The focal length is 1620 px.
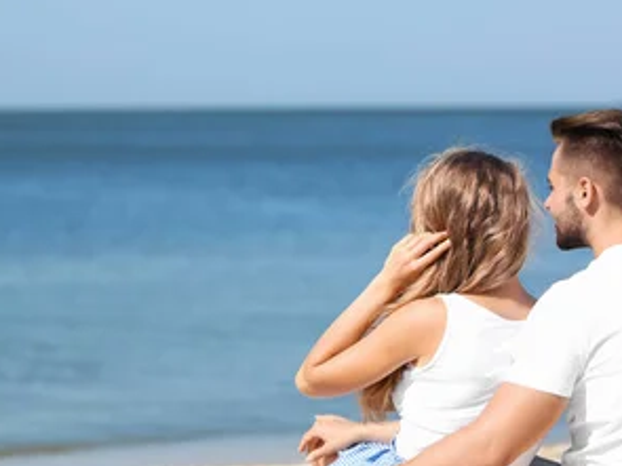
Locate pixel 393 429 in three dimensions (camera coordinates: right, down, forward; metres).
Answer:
(0.22, 0.54, 4.44)

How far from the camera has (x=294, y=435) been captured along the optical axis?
909cm

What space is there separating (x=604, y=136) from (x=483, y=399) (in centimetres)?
74

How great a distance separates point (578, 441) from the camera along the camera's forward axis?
4.09 metres

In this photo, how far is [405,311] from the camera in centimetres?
410

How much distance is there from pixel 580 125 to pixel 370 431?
3.45ft

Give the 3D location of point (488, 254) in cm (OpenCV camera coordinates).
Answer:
(45, 5, 415)

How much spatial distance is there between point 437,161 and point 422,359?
1.69 ft

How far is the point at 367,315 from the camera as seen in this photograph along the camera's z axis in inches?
165

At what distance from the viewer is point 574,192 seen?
401cm

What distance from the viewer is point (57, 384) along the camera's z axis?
1058 cm

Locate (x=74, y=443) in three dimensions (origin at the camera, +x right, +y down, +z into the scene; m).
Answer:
(-1.30, 1.16, 8.81)

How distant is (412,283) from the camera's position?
4221 millimetres

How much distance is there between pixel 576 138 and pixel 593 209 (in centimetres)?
18

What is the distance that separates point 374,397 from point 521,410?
23.0 inches

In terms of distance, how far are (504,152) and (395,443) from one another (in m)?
0.83

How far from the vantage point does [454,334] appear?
4.09 metres

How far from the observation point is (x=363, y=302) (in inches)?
165
